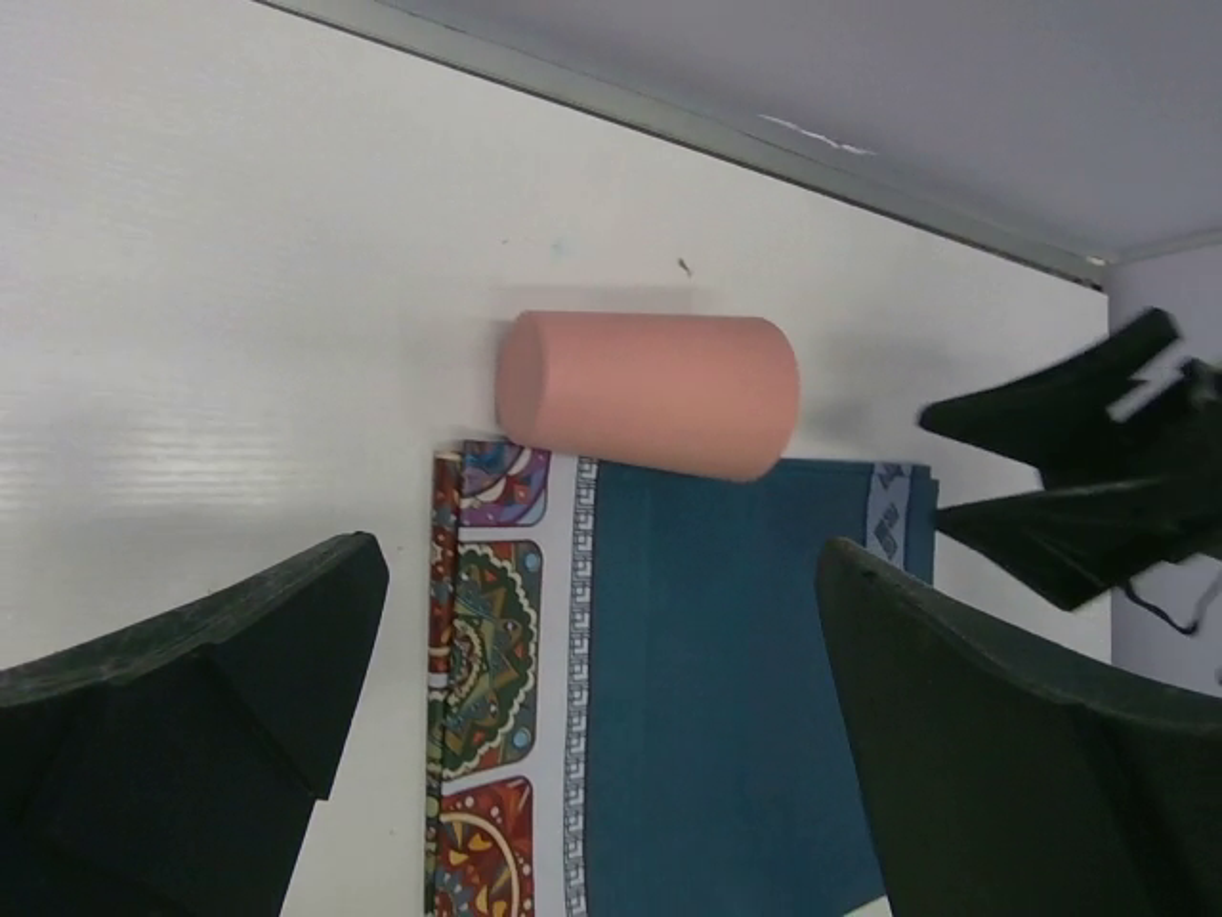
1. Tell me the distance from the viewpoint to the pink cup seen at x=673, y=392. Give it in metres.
approximately 0.335 m
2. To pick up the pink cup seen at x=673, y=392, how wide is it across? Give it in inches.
approximately 2.7 in
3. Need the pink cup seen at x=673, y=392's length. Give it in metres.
approximately 0.143 m
